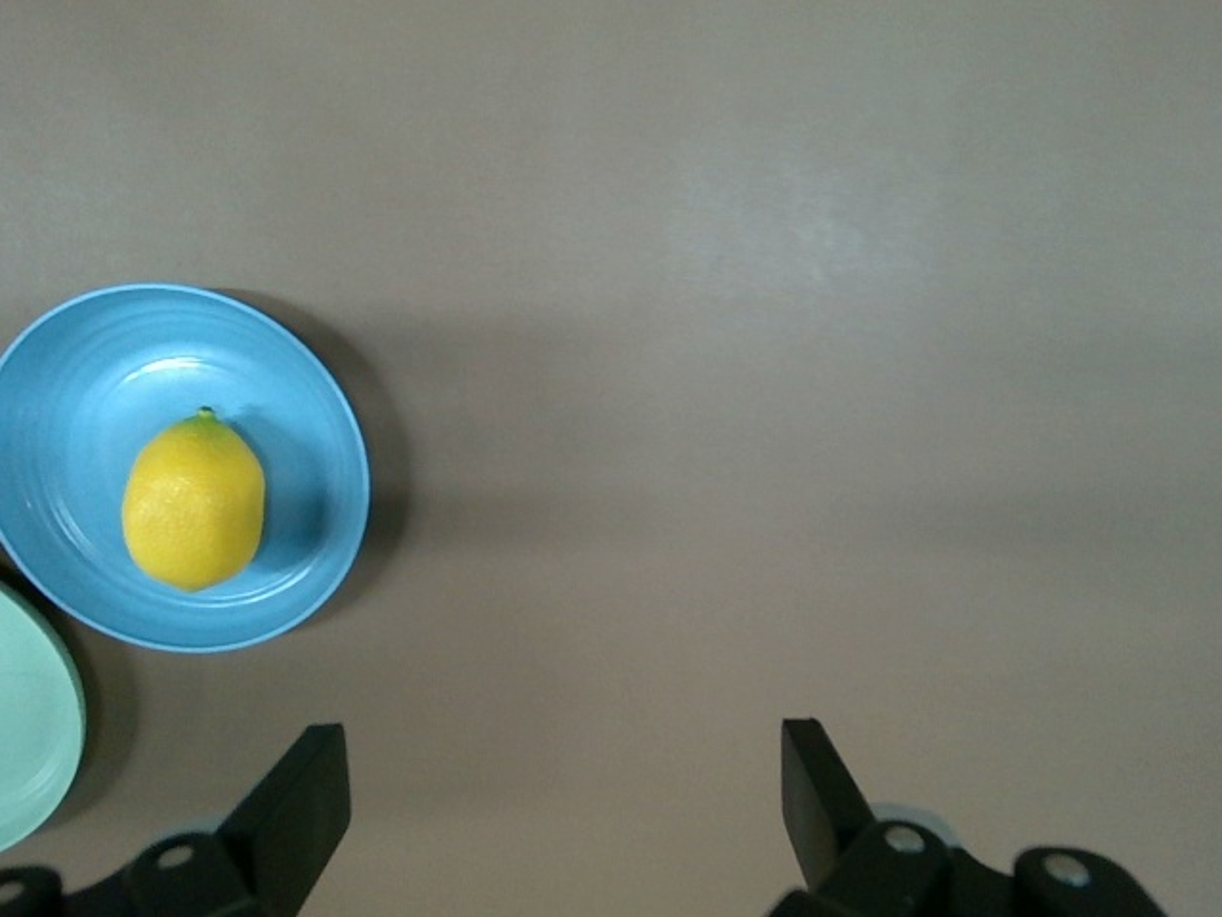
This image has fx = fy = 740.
Input: In the real world, how wide is the yellow lemon? Report lengths in millimetres.
Output: approximately 76 millimeters
Input: From the camera, how far is the yellow lemon? Report lengths in millimetres.
Output: approximately 350 millimeters
Input: If you measured straight from the blue plate near (113, 373) to the mint-green plate near (29, 734) with a ruler, what would you get? Report lengths in millimetres.
Output: approximately 218 millimeters
